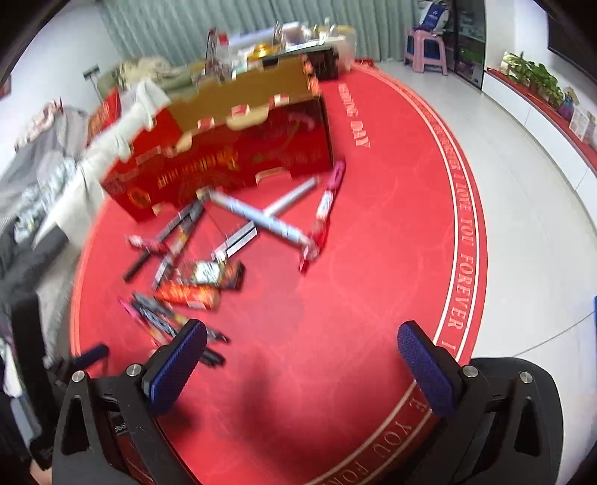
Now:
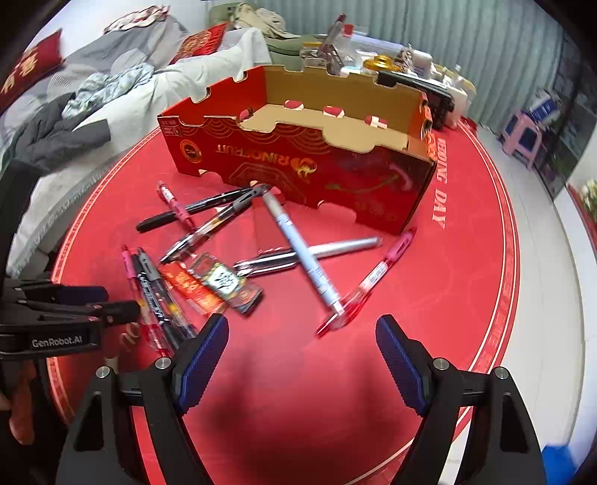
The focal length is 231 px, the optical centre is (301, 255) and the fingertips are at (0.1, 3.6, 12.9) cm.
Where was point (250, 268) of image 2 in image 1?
[225, 253]
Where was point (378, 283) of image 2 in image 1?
[332, 208]
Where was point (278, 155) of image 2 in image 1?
[205, 161]
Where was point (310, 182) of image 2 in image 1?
[240, 167]
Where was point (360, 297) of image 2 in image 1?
[322, 225]
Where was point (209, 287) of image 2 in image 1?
[199, 284]
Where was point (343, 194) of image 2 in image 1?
[268, 161]
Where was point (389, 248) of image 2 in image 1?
[327, 180]
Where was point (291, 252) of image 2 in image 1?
[251, 224]
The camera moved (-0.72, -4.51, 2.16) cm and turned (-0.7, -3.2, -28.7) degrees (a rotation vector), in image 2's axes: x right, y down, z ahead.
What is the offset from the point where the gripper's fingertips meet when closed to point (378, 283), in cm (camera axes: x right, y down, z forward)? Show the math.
Same point in image 1: (332, 208)
Lens distortion: small
Corrected for the turn = (332, 208) rotated by (0.7, 3.2, 28.7) degrees = (365, 229)
Disparity in y = 229 − 283 = -54 px
Pixels from centre = 229 − 255 = -26 px
Depth = (focal length × move down − pixels from centre × move ahead) / disparity = (231 × (-4.51) − (-26) × 2.16) / (-54) = (-1041.81 − (-56.16)) / (-54) = -985.65 / (-54) = 18.3 cm
Right of the camera ≈ 6.4 cm
Down from the camera ≈ 2.3 cm
Offset = (right, down, depth) − fingertips = (6.4, 2.3, 18.3) − (0.1, 3.6, 12.9) = (6.3, -1.3, 5.4) cm
Between the fingers? no
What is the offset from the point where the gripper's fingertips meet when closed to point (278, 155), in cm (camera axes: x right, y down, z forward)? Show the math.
Same point in image 1: (205, 161)
Lens distortion: too large to triangulate
Depth by eye ≈ 18.4 cm
Right of the camera ≈ -1.9 cm
Down from the camera ≈ -8.5 cm
Offset = (right, down, depth) − fingertips = (-1.9, -8.5, 18.4) − (0.1, 3.6, 12.9) = (-2.0, -12.1, 5.5) cm
Between the fingers? no
